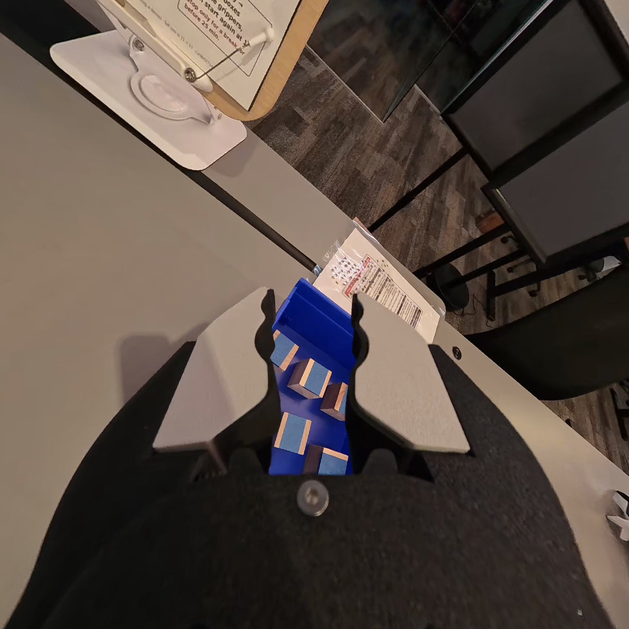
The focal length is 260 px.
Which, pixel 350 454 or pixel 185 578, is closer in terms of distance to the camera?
pixel 185 578

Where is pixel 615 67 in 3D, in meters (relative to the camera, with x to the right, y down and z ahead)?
(0.635, -0.521, 0.557)

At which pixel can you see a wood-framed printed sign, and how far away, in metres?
[239, 75], 0.279 metres

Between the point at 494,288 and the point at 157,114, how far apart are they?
8.334ft

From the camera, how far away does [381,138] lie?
87.85 inches

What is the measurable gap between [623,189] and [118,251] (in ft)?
2.766

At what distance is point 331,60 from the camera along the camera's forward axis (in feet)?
7.328

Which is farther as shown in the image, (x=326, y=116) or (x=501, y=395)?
(x=326, y=116)

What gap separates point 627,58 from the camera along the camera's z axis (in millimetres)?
541

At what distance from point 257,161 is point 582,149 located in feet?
1.971

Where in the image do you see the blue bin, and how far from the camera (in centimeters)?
(316, 323), 36.6 centimeters

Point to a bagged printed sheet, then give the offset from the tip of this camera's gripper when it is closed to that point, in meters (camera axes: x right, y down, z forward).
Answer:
(381,289), offset (0.136, -0.041, 0.391)

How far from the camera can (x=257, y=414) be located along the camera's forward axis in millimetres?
68

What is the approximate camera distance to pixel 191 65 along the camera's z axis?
27.3cm

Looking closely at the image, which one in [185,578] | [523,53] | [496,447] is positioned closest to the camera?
[185,578]

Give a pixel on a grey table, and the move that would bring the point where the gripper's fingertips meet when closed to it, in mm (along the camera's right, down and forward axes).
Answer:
(102, 255), offset (-246, -59, 164)

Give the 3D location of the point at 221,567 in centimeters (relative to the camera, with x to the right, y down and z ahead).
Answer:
(-1.4, 3.9, 4.1)

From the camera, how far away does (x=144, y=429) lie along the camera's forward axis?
6.3cm

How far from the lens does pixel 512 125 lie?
0.692m

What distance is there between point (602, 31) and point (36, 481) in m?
1.136

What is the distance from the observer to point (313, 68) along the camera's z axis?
80.56 inches
